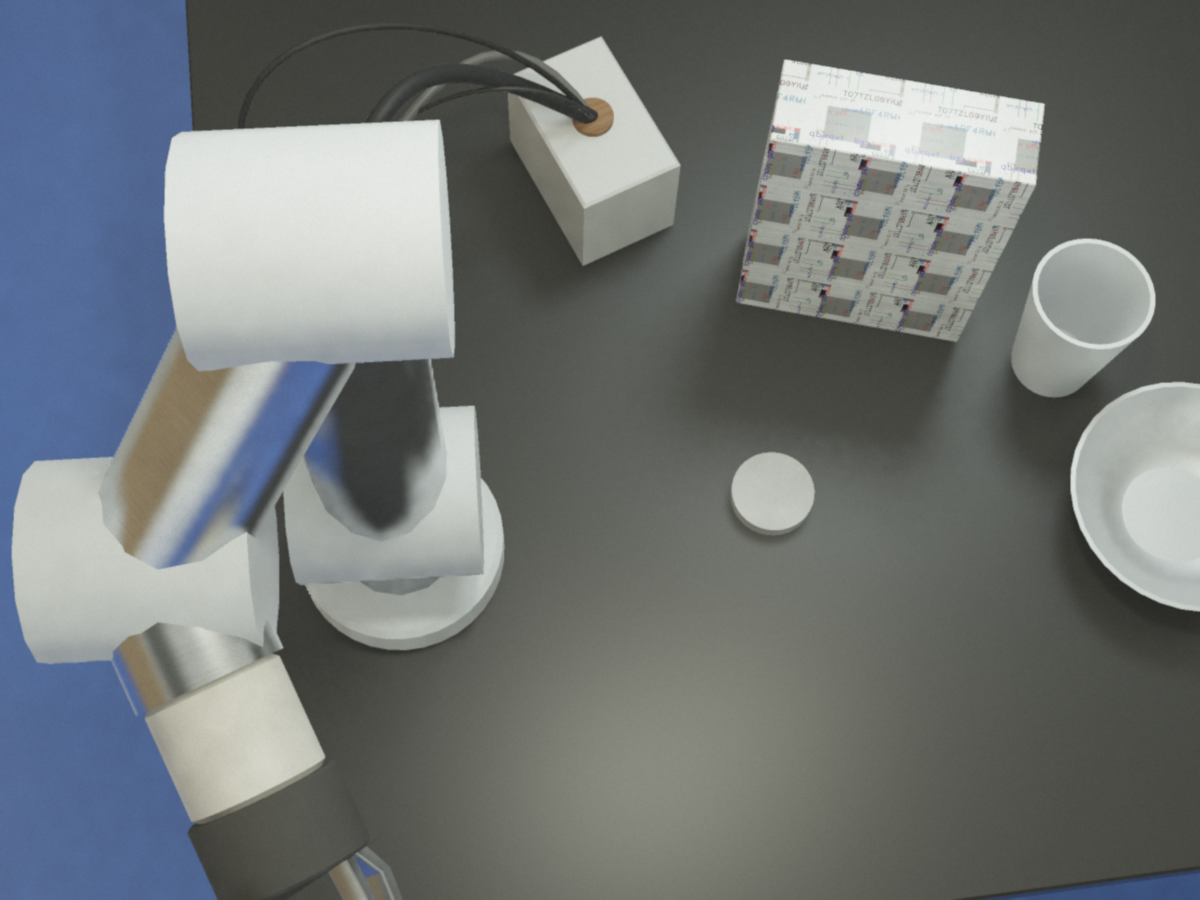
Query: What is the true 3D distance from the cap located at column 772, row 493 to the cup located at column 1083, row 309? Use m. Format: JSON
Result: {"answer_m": 0.255}
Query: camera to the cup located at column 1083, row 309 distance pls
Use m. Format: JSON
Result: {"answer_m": 1.202}
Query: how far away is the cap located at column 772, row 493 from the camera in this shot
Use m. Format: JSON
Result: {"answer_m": 1.173}
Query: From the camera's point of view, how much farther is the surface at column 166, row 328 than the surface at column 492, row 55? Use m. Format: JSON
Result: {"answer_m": 0.934}
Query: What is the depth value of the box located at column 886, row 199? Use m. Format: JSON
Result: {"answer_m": 1.070}
